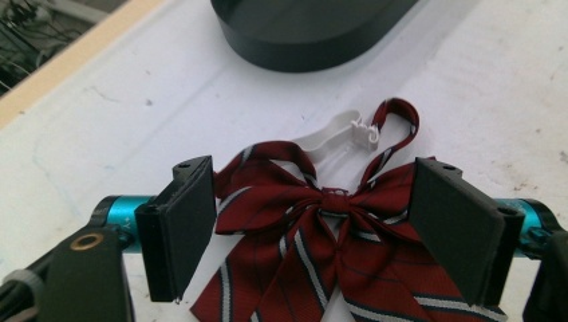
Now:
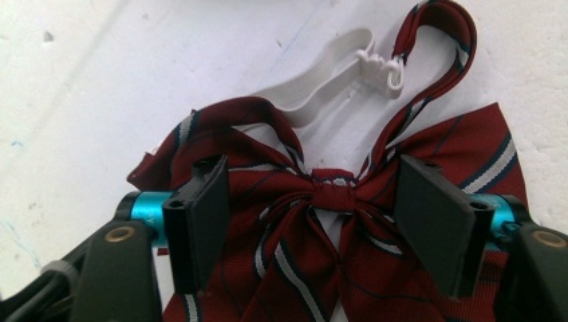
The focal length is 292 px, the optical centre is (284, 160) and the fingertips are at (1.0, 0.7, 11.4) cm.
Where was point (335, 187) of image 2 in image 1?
[336, 195]
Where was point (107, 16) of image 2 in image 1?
[192, 93]
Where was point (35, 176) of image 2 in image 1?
[117, 190]
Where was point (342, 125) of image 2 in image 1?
[341, 167]
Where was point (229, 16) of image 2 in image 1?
[272, 99]
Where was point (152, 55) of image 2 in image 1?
[218, 118]
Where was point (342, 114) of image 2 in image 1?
[341, 160]
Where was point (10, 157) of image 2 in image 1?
[102, 176]
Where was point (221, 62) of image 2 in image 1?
[264, 125]
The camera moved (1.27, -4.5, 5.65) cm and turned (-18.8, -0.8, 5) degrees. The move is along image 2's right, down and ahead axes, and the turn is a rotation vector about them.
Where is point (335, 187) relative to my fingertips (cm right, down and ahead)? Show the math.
In image 1: (336, 195)
Lens distortion: small
Without the rotation = (336, 195) rotated by (18.8, 0.8, -5) degrees = (340, 93)
Shift in y = 93 - 187 = -94 px
Pixels from centre = 93 - 160 = -67 px
Depth = (focal length × move down - pixels from centre × move ahead) / shift = (292 × (-4.5) - (-67) × 5.65) / (-94) = (-1314 - (-378.55)) / (-94) = -935.45 / (-94) = 10.0 cm
Right of the camera = (x - centre x) × depth / focal length = (335 - 284) × 10.0 / 292 = 1.7 cm
Down from the camera = (y - centre y) × depth / focal length = (187 - 160) × 10.0 / 292 = 0.9 cm
From the fingertips = (right, down, depth) - fingertips = (1.7, 0.9, 10.0) - (1.0, 0.7, 11.4) = (0.7, 0.2, -1.4) cm
Would closing now pinch that exact spot? yes
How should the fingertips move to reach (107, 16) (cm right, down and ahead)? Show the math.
In image 1: (192, 93)
Lens distortion: small
Without the rotation = (192, 93) rotated by (18.8, 0.8, -5) degrees = (173, -10)
Shift in x = 173 - 107 = 66 px
Pixels from centre = 173 - 284 = -111 px
Depth = (focal length × move right - pixels from centre × move ahead) / shift = (292 × 1.27 - (-111) × 5.65) / 66 = (370.84 - (-627.15)) / 66 = 997.99 / 66 = 15.1 cm
Right of the camera = (x - centre x) × depth / focal length = (107 - 284) × 15.1 / 292 = -9.2 cm
Down from the camera = (y - centre y) × depth / focal length = (16 - 160) × 15.1 / 292 = -7.4 cm
From the fingertips = (right, down, depth) - fingertips = (-9.2, -7.4, 15.1) - (1.0, 0.7, 11.4) = (-10.2, -8.1, 3.7) cm
Would closing now pinch that exact spot? no
